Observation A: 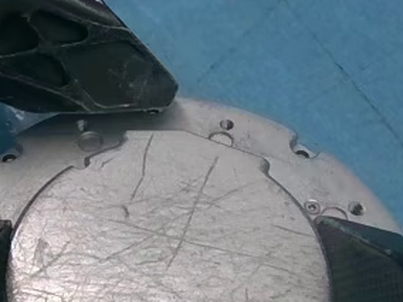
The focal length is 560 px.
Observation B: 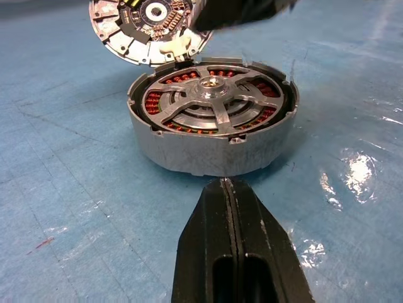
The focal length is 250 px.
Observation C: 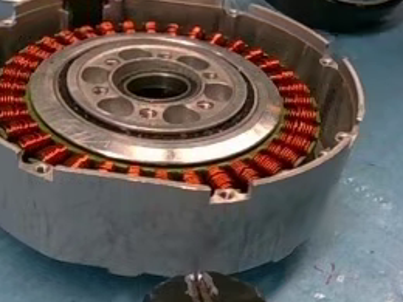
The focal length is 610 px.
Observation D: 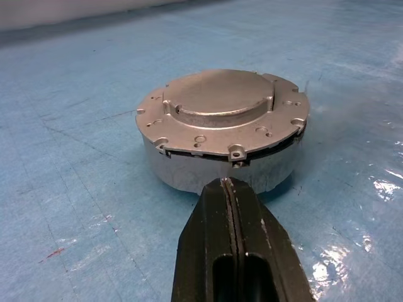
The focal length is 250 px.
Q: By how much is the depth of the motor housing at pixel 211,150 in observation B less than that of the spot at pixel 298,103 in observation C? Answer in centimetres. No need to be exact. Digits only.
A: 4
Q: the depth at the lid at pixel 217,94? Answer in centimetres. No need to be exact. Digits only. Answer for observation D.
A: 12
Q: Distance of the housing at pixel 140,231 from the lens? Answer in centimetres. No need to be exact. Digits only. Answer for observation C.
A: 11
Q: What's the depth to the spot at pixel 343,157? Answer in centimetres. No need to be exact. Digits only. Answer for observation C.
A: 13
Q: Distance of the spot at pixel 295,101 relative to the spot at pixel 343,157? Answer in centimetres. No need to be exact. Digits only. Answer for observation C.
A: 3
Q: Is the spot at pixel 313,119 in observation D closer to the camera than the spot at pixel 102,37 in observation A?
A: No.
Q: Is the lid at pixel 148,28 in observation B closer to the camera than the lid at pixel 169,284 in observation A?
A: No.
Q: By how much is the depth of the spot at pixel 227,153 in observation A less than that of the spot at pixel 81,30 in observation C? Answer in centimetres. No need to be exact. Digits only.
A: 6
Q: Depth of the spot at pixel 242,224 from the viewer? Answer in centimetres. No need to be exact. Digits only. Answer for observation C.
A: 12
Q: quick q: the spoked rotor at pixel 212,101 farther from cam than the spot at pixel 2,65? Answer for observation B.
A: No.
